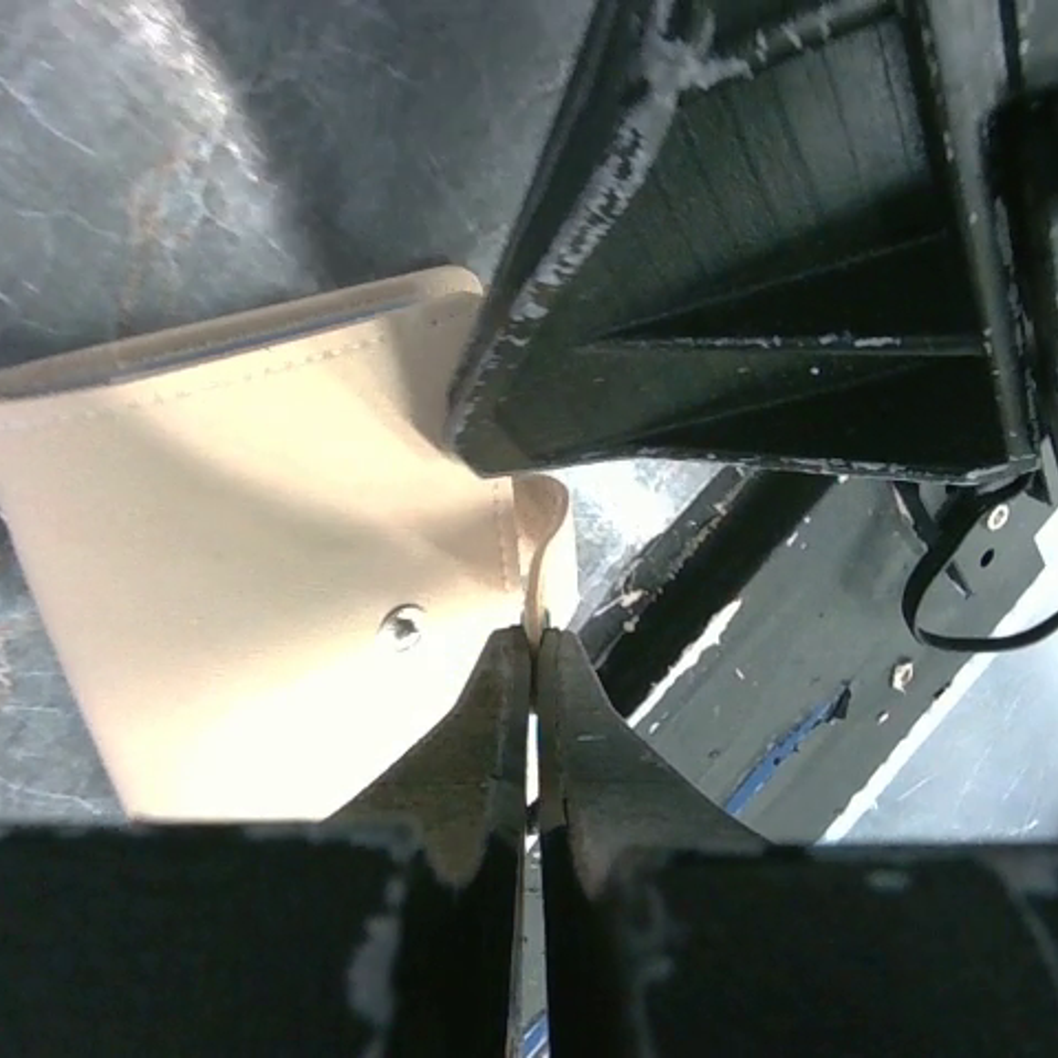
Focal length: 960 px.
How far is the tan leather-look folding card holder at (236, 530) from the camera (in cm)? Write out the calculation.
Real size: about 7.2 cm
Opposite edges: (42, 619), (514, 510)
Size in the image = sqrt((514 - 42)^2 + (619 - 510)^2) = 484 px
Distance from the camera = focal length * real size / size in the image = 960 * 7.2 / 484 = 14.3 cm
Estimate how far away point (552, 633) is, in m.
0.140
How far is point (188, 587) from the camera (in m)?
0.138
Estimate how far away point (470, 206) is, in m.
0.154
